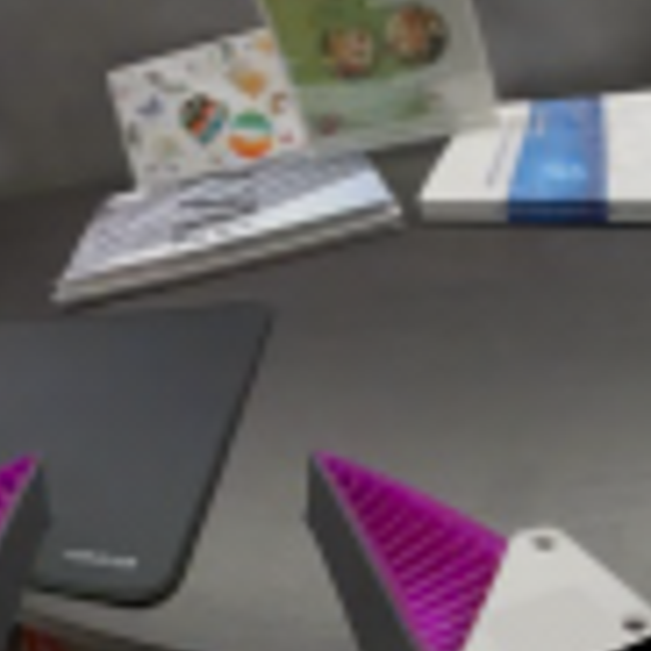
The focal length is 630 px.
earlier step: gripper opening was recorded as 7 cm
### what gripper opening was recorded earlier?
7 cm

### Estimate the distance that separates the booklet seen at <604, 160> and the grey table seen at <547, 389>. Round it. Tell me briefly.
I'd say 0.25 m.

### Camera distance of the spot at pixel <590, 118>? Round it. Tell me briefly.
Somewhere near 0.55 m.

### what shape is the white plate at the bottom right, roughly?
roughly triangular

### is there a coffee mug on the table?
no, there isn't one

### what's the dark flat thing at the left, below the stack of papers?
a dark mat or pad with rounded corners

